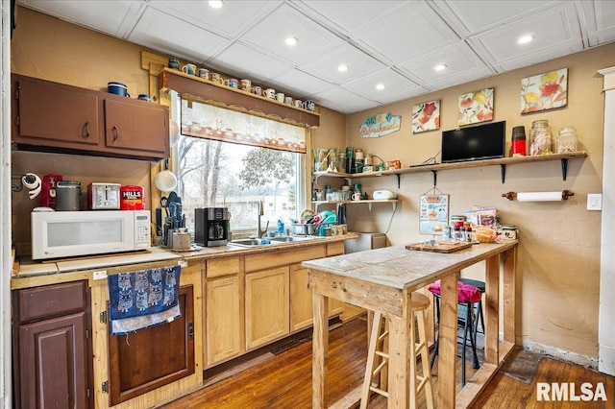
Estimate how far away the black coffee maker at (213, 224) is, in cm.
245.9
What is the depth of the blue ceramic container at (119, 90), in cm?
208.0
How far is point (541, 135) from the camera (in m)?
2.52
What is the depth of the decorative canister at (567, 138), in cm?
239.8
